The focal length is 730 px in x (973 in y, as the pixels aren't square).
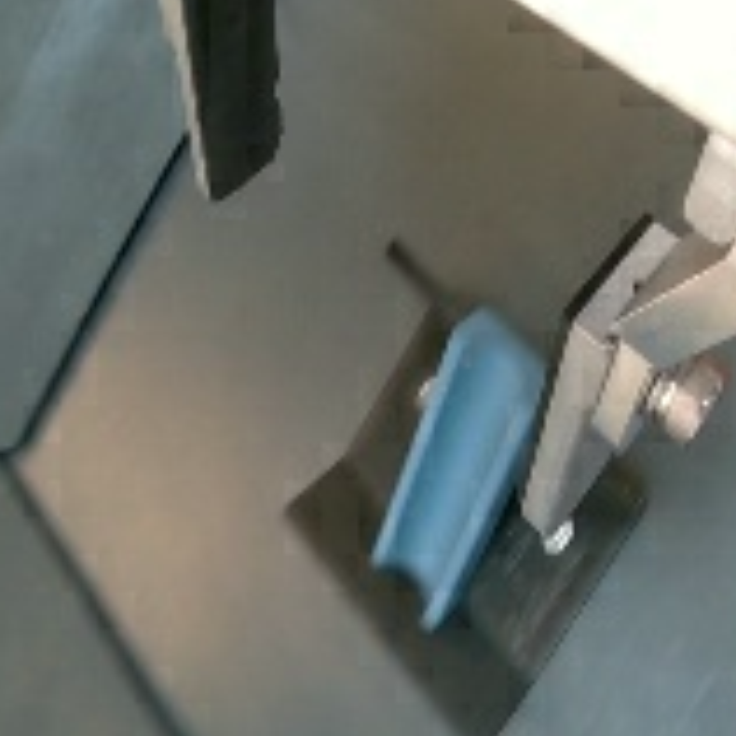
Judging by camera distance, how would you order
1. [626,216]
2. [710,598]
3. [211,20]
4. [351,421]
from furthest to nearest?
[351,421]
[626,216]
[710,598]
[211,20]

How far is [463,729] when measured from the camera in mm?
293

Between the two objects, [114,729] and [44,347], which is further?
[44,347]

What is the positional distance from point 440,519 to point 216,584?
0.141 metres

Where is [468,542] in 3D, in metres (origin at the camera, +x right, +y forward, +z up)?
(0.040, 0.287, -0.052)

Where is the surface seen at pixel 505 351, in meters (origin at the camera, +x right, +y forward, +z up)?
(0.050, 0.271, 0.004)

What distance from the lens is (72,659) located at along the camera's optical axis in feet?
1.265

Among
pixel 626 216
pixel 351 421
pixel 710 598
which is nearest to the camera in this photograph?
pixel 710 598

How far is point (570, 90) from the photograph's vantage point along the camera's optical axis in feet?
1.147

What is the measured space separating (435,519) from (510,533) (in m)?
0.040

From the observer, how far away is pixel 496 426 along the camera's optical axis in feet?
0.900

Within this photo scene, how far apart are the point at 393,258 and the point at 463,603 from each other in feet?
0.404

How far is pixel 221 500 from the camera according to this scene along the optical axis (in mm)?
388

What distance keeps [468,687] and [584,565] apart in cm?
6.4

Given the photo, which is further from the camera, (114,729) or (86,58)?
(86,58)

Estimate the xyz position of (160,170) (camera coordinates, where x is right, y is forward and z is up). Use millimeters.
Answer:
(-119, 420, 85)

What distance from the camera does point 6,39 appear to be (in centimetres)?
38.7

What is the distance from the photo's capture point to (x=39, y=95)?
15.60 inches

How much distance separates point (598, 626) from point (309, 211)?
0.693 ft

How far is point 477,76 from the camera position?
1.204 ft

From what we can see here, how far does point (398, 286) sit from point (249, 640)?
157mm

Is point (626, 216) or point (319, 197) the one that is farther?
point (319, 197)

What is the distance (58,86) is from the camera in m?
0.398
